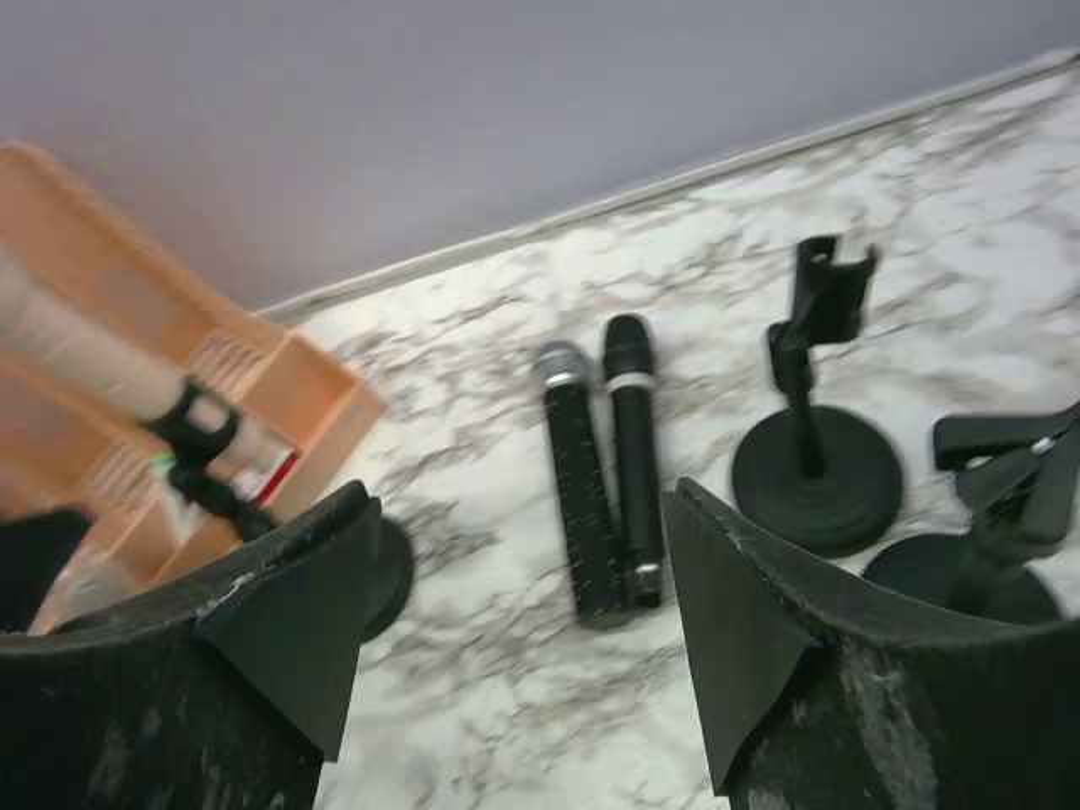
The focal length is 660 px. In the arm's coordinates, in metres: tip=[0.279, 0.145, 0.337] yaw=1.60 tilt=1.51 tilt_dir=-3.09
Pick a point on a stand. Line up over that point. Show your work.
Stand: at (815, 473)
Going straight down, the gripper lands at: (728, 740)
Error right in the image ≈ 0.086 m
Error up in the image ≈ 0.150 m
Image right, in the arm's axes = (cos(yaw), sin(yaw)) = (cos(1.60), sin(1.60)) = (-0.029, 1.000)
Image up, in the arm's axes = (-sin(yaw), cos(yaw)) = (-1.000, -0.029)
Move = error right × image right + error up × image up = 0.086 × (-0.029, 1.000) + 0.150 × (-1.000, -0.029) = (-0.152, 0.082) m
Goal = tip + move = (0.279, 0.145) + (-0.152, 0.082) = (0.127, 0.227) m
Length of the move = √((-0.152)² + 0.082²) = 0.173 m
Lined up before moving (within 0.02 m)? 0.173 ≥ 0.02, so no
